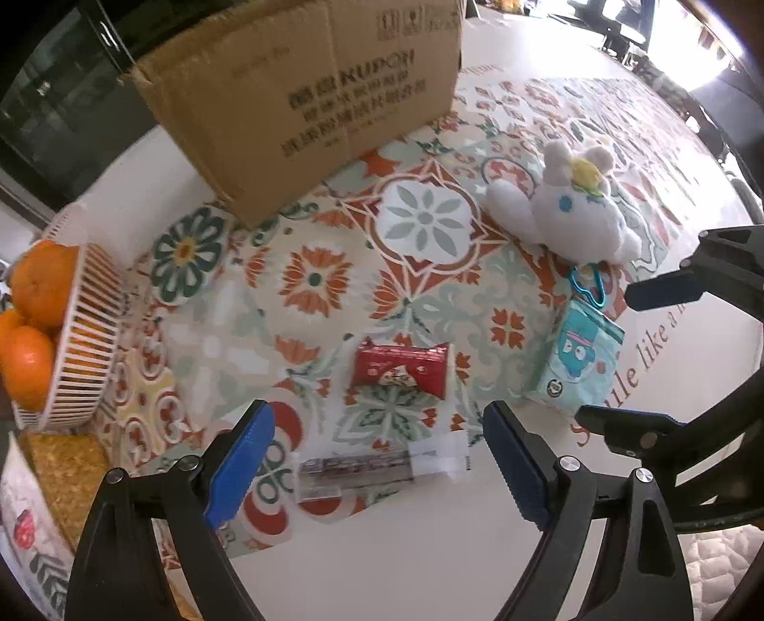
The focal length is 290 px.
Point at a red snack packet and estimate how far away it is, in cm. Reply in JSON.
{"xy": [386, 365], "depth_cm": 16.5}
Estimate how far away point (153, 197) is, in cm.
24.4
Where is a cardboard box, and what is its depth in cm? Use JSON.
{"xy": [274, 93], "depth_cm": 12.1}
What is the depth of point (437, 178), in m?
0.217
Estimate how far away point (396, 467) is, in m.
0.152
